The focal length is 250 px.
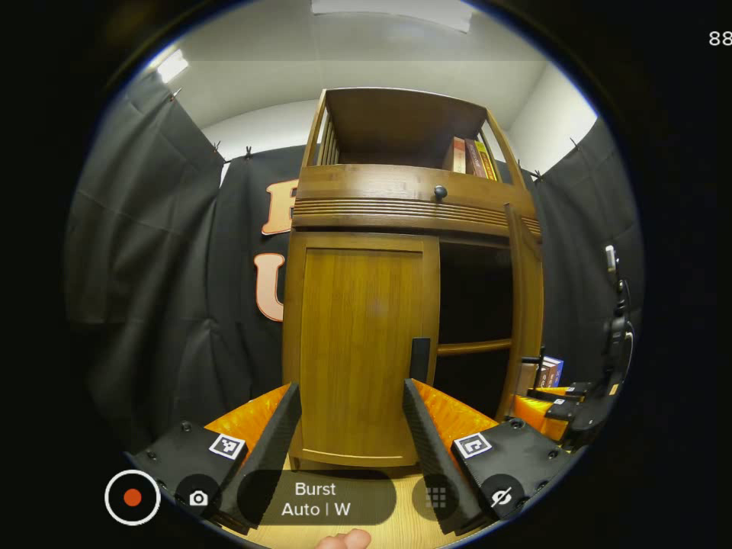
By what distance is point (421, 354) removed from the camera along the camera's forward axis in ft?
1.104

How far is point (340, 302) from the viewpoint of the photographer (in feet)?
1.233

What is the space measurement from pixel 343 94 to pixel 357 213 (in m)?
0.525

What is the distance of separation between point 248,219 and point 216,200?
0.873ft

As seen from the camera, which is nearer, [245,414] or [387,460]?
[245,414]

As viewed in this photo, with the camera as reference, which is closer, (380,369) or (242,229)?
(380,369)

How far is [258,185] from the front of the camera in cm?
105.0

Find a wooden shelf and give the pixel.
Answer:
(473, 346)

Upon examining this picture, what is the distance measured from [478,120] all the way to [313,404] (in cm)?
99.2

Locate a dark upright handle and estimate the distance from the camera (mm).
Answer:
(420, 360), 333 mm

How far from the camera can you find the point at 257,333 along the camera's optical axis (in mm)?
975

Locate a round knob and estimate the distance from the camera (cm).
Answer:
(440, 192), 38.7 cm

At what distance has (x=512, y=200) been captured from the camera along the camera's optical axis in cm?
42.0

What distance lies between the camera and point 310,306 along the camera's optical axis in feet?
1.233

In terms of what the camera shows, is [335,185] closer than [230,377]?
Yes

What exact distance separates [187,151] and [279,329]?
1.087 metres

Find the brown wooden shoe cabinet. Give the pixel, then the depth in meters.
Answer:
(396,213), 0.391 meters

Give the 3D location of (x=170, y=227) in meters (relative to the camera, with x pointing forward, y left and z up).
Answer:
(0.795, 0.851, 0.242)

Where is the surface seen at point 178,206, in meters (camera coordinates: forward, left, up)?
(0.825, 0.844, 0.362)

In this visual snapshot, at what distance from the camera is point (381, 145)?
788 millimetres

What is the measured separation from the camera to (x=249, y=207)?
1037 millimetres
